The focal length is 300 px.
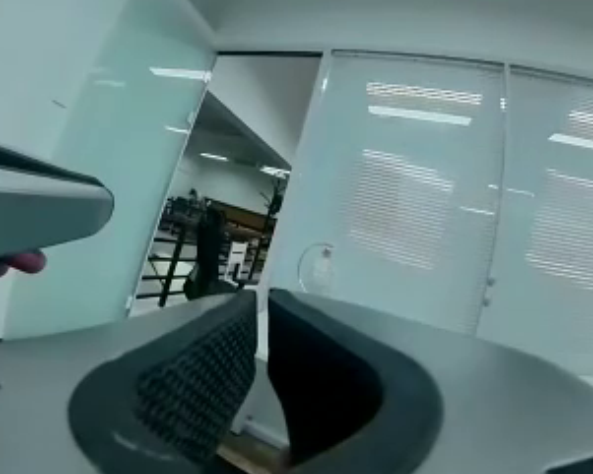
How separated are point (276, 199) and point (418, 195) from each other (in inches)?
100.87

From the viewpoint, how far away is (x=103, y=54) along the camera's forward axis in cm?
112.9

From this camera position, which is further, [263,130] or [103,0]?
[263,130]

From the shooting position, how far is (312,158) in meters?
1.674

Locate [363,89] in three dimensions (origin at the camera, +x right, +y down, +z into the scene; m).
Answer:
(0.421, -0.852, 1.608)

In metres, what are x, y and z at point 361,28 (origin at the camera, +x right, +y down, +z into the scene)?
(0.465, -1.309, 1.594)

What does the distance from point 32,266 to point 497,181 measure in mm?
1732

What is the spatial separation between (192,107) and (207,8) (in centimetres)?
87.4

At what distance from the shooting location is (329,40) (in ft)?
5.420

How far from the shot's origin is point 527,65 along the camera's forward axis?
1.300 metres

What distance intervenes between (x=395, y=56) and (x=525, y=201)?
1.098 meters

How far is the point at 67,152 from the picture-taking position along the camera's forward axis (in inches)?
47.27

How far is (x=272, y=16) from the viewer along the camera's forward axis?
5.852 feet

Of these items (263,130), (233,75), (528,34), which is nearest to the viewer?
(528,34)

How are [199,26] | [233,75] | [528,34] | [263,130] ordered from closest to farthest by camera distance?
[528,34]
[199,26]
[233,75]
[263,130]

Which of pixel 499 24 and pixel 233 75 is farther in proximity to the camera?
pixel 233 75

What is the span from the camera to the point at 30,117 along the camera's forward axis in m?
0.947

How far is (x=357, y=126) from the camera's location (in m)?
1.611

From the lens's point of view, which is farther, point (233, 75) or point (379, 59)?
point (233, 75)

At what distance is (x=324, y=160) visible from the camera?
165.7cm

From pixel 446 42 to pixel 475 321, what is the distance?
153.6 cm

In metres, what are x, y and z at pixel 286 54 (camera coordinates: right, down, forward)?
(-0.045, -1.236, 1.767)

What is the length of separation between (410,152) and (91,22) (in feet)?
5.951
